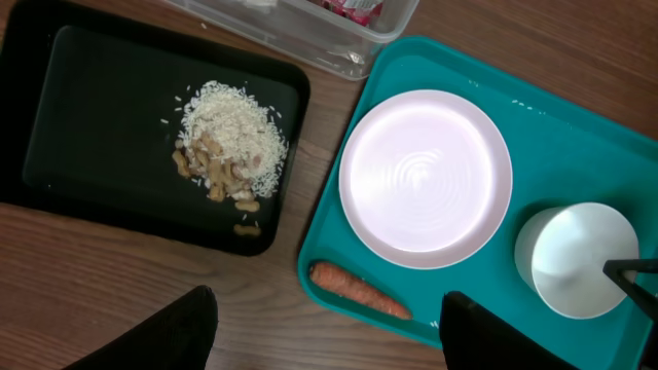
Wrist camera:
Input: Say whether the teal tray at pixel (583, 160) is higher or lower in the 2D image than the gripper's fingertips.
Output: higher
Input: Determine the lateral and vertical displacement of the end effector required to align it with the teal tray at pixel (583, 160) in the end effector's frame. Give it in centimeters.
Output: 29.7 centimeters to the right / 7.2 centimeters down
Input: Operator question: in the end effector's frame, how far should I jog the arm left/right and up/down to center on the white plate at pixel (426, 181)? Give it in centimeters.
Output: 10.5 centimeters to the right / 8.5 centimeters down
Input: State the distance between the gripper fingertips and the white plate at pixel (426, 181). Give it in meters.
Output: 0.293 meters
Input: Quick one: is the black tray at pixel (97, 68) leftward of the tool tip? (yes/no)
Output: yes
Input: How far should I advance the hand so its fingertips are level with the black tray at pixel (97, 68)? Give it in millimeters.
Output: 281 millimeters
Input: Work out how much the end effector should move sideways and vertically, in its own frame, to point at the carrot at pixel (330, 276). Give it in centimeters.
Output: 0.1 centimeters to the right / 15.7 centimeters down
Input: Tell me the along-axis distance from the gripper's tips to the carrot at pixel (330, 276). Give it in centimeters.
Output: 19.0 centimeters
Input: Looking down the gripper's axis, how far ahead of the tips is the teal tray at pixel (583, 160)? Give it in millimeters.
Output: 291 millimeters
